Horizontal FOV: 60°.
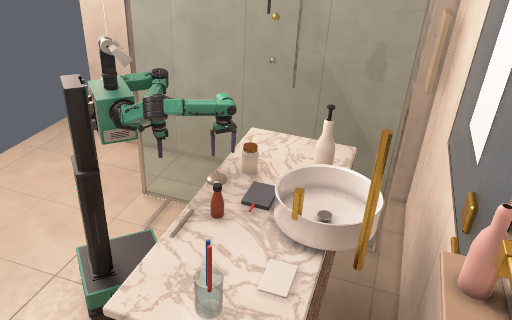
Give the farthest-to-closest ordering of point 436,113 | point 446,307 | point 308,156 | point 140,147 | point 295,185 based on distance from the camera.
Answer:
1. point 140,147
2. point 436,113
3. point 308,156
4. point 295,185
5. point 446,307

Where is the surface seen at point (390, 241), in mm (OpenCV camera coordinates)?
(925, 560, 3038)

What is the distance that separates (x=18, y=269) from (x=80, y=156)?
1.163 meters

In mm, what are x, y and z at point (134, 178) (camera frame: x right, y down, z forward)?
(-980, 149, 3563)

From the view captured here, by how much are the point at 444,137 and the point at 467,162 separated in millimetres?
812

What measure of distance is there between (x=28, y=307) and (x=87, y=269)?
417 mm

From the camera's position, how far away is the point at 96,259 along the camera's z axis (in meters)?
2.228

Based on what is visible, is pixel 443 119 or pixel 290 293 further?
pixel 443 119

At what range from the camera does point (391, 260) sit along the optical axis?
2.872 metres

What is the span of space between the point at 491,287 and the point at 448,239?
740 mm

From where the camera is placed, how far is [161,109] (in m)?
1.613

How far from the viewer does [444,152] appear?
2.050 m

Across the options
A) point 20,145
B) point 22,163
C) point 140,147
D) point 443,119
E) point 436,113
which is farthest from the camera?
point 20,145

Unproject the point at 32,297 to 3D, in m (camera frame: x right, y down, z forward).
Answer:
(-1.247, 0.767, 2.465)

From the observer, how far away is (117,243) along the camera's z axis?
2.526 metres

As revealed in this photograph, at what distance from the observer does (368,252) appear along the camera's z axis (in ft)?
9.608

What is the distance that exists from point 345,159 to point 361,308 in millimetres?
927

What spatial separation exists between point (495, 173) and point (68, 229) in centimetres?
270.0

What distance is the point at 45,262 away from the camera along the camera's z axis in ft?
8.871

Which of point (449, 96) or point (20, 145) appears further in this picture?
point (20, 145)

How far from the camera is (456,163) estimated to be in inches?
61.89

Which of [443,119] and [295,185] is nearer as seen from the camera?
[295,185]

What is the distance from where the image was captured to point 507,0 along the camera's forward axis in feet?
4.299
